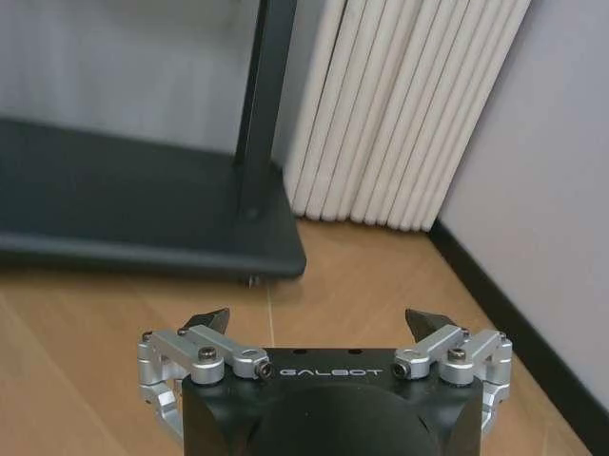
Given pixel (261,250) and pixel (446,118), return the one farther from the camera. pixel (446,118)
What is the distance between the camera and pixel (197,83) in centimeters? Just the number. 81.1
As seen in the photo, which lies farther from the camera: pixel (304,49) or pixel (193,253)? pixel (304,49)
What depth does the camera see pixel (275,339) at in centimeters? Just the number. 54.6
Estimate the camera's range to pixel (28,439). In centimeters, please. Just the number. 35.9
